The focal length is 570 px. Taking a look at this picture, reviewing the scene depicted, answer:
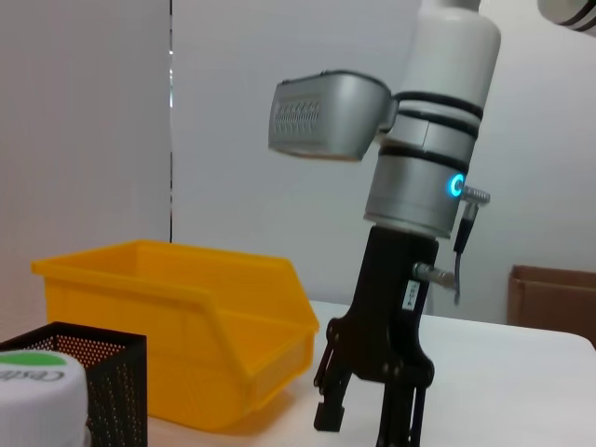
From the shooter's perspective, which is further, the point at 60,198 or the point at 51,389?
the point at 60,198

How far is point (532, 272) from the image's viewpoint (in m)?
2.611

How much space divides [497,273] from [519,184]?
16.54 inches

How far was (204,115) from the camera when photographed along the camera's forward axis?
86.1cm

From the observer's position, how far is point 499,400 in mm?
534

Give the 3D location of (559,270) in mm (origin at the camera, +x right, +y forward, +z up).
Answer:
(1200, 2571, -200)

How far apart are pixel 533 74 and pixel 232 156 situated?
2.033 m

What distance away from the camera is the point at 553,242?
8.438ft

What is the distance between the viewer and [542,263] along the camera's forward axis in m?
2.598

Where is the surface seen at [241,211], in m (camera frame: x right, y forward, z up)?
(-0.077, 0.870, 0.022)

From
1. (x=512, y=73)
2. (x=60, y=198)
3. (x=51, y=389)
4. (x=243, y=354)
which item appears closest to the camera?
(x=51, y=389)

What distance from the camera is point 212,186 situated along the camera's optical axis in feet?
2.871

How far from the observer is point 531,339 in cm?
70.5

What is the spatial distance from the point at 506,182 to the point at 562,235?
0.339 metres

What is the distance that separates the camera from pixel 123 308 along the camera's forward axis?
18.24 inches

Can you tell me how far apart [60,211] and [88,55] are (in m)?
0.190

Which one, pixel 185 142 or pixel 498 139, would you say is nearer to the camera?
pixel 185 142
